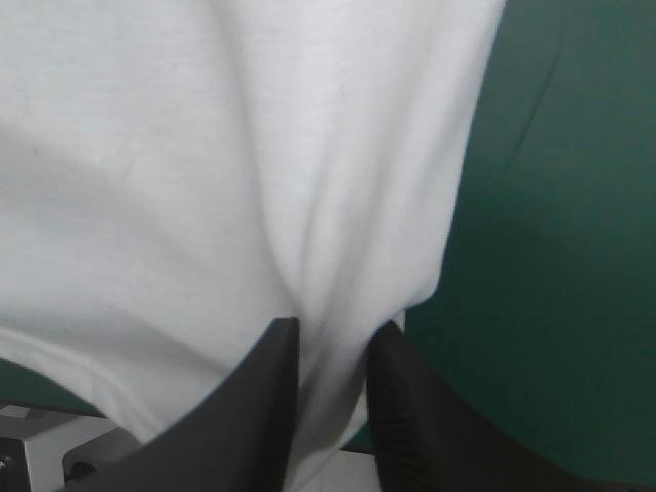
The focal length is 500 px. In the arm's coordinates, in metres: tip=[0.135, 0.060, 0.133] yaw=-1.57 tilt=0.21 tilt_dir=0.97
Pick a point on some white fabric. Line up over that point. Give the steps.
White fabric: pixel (192, 192)
Spot straight below the gripper: (332, 355)
Error right in the picture ≈ -0.053 m
Error up in the picture ≈ 0.030 m
Picture right, in the arm's axes = (cos(yaw), sin(yaw)) = (cos(-1.57), sin(-1.57)) = (0.001, -1.000)
Picture up, in the arm's axes = (-sin(yaw), cos(yaw)) = (1.000, 0.001)
Move = error right * picture right + error up * picture up = -0.053 * (0.001, -1.000) + 0.030 * (1.000, 0.001) = (0.030, 0.053) m
Target = tip + move = (0.135, 0.060) + (0.030, 0.053) = (0.165, 0.113) m
Distance to move = sqrt(0.030^2 + 0.053^2) = 0.061 m
Lined up to begin with (within 0.02 m)? 0.061 >= 0.02, so no
